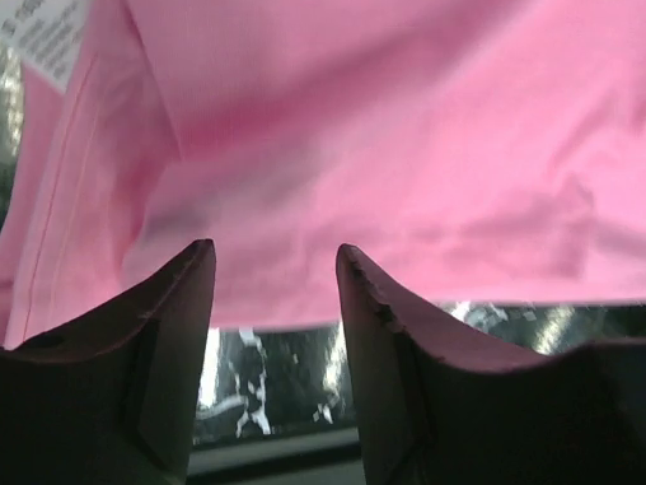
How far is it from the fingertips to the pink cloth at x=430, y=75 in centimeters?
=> It measures 7.6 centimetres.
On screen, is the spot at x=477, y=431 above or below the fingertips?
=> The spot at x=477, y=431 appears below the fingertips in the 2D image.
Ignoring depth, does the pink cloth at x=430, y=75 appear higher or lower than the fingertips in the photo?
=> The pink cloth at x=430, y=75 is higher in the photo.
